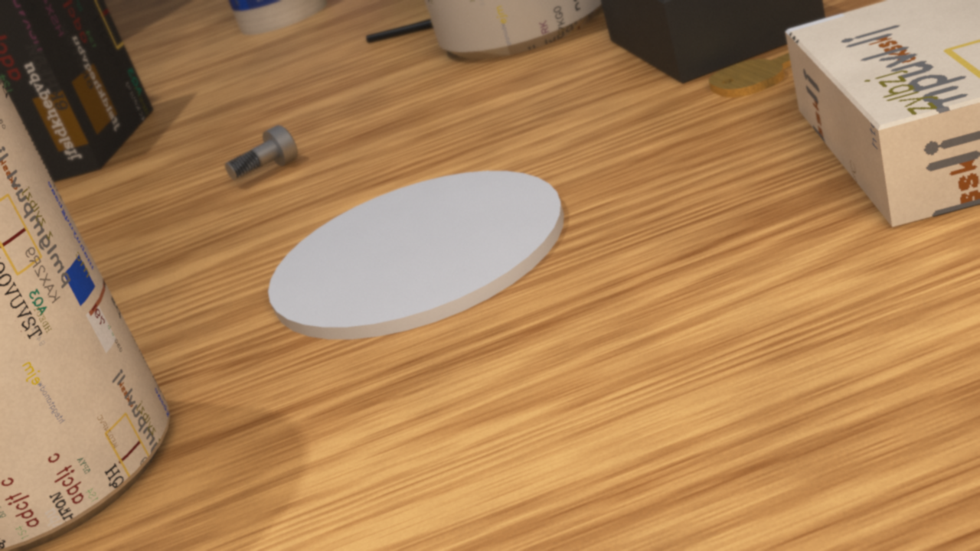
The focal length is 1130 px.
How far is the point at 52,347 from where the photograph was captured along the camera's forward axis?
0.250m

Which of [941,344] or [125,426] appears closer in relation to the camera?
[941,344]

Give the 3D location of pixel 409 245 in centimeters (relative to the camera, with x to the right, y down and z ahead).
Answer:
(-2.4, -0.9, 33.8)

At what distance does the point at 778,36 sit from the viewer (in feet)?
1.314

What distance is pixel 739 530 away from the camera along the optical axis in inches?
7.90

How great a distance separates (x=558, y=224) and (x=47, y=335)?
0.142 meters

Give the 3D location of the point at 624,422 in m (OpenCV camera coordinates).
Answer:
(0.028, 0.031, 0.238)

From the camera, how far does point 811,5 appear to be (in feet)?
1.309

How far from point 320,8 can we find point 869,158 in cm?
46.8

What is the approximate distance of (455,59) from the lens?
50.9 cm

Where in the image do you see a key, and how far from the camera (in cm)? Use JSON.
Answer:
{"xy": [749, 76], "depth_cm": 37.9}

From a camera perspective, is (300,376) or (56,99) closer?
(300,376)

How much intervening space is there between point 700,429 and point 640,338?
0.131 feet

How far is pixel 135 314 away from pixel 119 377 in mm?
100

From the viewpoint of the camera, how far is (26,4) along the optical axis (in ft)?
1.602

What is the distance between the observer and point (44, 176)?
0.844ft

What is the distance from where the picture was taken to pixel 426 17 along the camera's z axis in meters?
0.590

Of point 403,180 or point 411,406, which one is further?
point 403,180
